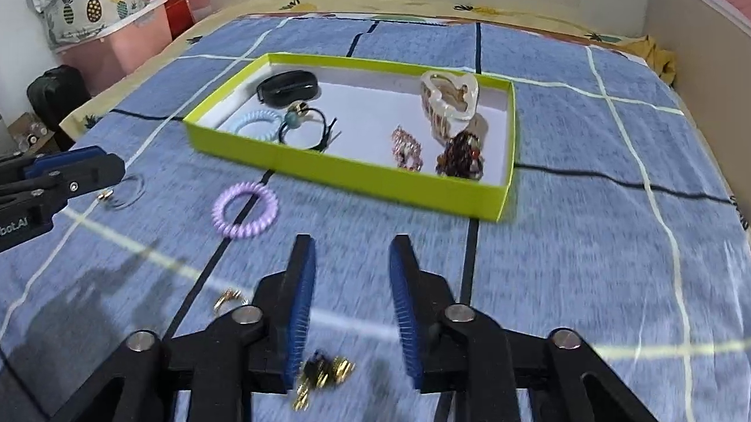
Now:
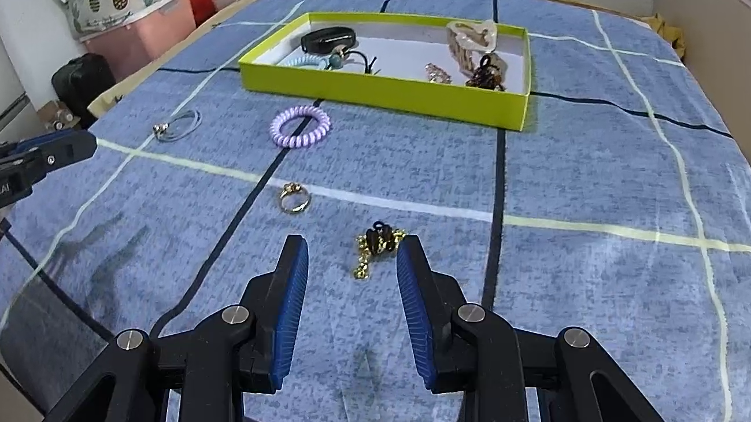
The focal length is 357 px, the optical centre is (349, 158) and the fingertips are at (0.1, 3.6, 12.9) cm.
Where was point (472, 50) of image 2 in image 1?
[447, 118]
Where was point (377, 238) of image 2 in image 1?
[317, 371]
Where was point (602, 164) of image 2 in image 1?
[587, 263]
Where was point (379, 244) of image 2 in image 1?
[319, 378]
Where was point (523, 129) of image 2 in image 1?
[500, 218]
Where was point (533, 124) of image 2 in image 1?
[512, 210]
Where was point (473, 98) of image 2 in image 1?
[443, 188]
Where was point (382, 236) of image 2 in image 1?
[322, 370]
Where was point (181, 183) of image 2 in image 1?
[121, 269]
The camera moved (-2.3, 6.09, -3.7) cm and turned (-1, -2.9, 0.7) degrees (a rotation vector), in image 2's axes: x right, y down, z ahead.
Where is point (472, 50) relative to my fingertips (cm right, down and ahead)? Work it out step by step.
In image 1: (447, 118)
Lens distortion: too large to triangulate
Estimated depth ≈ 30.3 cm
Right of the camera ≈ 11.2 cm
Down from the camera ≈ -9.9 cm
Offset = (right, down, depth) - fingertips = (11.2, -9.9, 30.3) - (0.1, 3.6, 12.9) = (11.1, -13.5, 17.4) cm
Between the fingers? no
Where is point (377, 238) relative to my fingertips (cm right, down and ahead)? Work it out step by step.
In image 1: (317, 371)
Lens distortion: too large to triangulate
Estimated depth ≈ 19.6 cm
Right of the camera = (x - centre x) * depth / focal length = (377 - 349) * 19.6 / 357 = 1.5 cm
Down from the camera = (y - centre y) * depth / focal length = (238 - 158) * 19.6 / 357 = 4.4 cm
Offset = (right, down, depth) - fingertips = (1.5, 4.4, 19.6) - (0.1, 3.6, 12.9) = (1.4, 0.8, 6.7) cm
Between the fingers? no
